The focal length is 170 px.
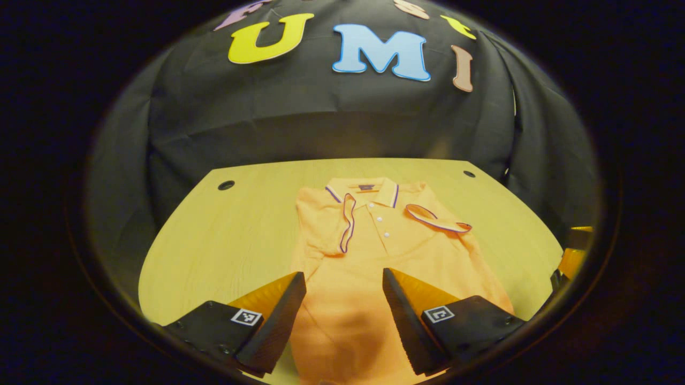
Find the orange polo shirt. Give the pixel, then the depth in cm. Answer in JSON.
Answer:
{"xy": [369, 267], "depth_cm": 23.3}

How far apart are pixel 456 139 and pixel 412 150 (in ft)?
0.76

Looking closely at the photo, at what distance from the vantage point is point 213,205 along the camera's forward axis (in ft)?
1.14

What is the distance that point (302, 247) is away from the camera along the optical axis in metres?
0.26

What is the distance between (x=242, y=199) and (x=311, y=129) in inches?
13.98

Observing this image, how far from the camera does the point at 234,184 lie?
43.2cm

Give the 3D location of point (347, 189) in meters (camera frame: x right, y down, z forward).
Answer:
(0.009, -0.020, 0.412)

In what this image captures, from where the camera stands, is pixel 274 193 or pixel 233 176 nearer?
pixel 274 193

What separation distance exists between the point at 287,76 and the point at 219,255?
623mm

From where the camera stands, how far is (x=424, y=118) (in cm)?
54.1

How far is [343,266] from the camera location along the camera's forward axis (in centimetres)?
23.6

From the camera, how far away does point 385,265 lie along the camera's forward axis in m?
0.24

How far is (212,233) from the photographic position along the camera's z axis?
0.873ft

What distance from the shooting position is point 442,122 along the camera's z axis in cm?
54.7

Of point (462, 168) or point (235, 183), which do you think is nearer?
point (235, 183)

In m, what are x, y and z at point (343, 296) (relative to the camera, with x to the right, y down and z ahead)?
(0.000, 0.151, 0.192)

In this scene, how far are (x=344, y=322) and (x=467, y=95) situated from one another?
90.8cm

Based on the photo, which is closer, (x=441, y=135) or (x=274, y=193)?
(x=274, y=193)
